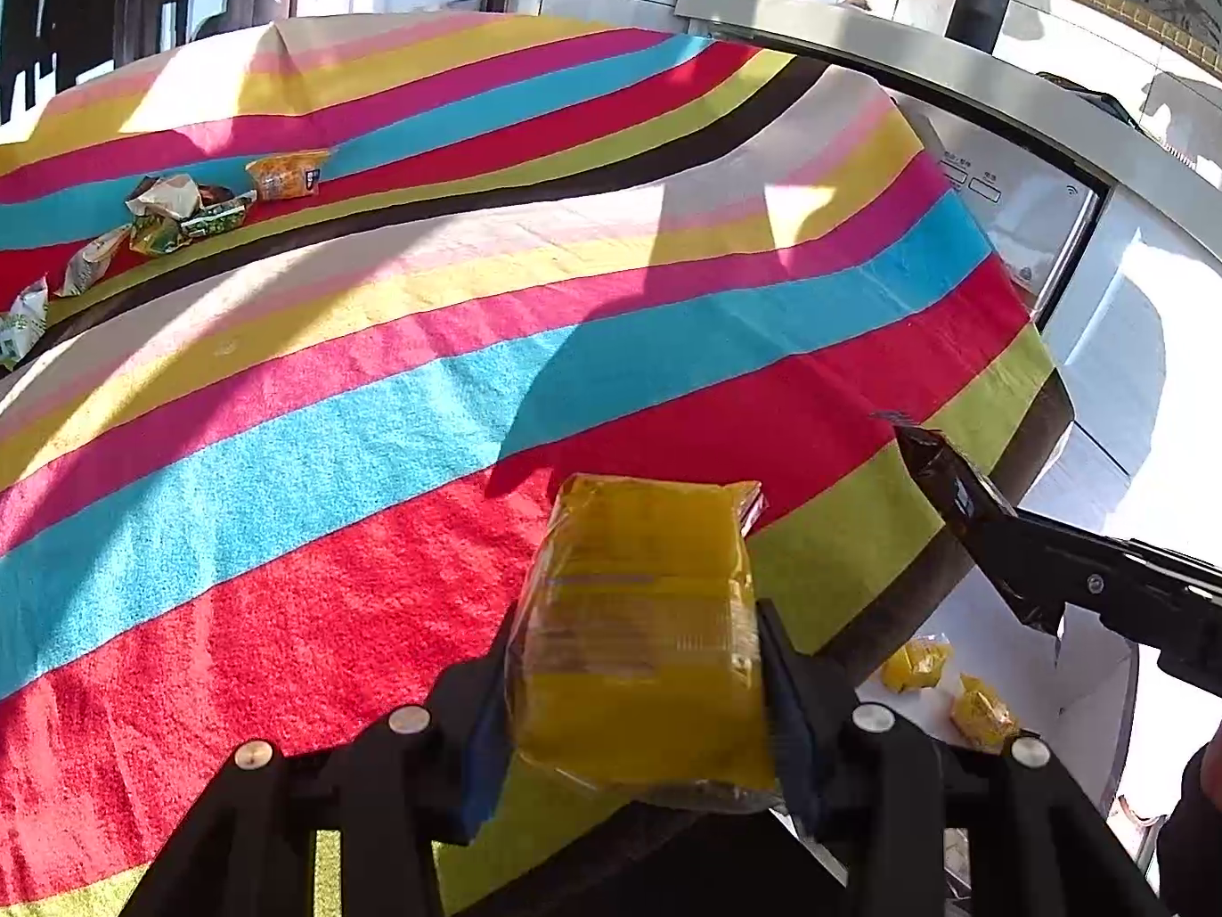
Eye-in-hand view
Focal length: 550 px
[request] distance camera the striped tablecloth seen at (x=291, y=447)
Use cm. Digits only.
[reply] 16.5
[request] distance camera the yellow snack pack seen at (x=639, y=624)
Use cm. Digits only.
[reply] 9.2
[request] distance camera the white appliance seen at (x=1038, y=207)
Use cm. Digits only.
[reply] 35.0
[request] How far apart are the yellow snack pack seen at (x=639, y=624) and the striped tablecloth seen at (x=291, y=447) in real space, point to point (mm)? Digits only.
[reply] 149
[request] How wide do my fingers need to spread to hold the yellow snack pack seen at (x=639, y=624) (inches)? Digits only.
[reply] 1.8
